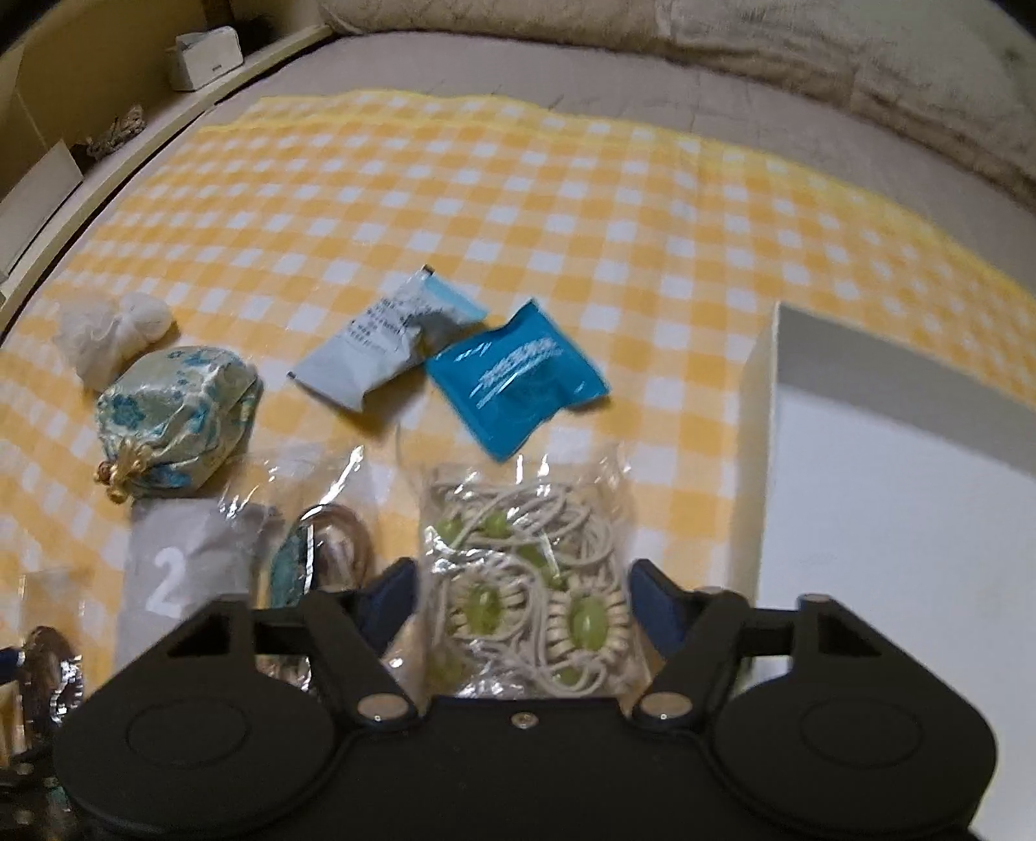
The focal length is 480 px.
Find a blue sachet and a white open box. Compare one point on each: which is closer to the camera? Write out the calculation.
Blue sachet: at (518, 379), depth ≈ 21.3 cm
White open box: at (907, 517), depth ≈ 18.4 cm
Comparison: 18.4 < 21.3
Closer to the camera: white open box
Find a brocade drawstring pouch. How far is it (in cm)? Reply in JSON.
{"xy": [181, 414], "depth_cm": 17.1}
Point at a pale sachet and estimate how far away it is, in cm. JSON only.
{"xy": [388, 340], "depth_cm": 21.7}
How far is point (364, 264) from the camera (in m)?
0.270
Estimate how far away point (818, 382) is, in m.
0.208
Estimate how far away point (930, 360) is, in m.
0.172
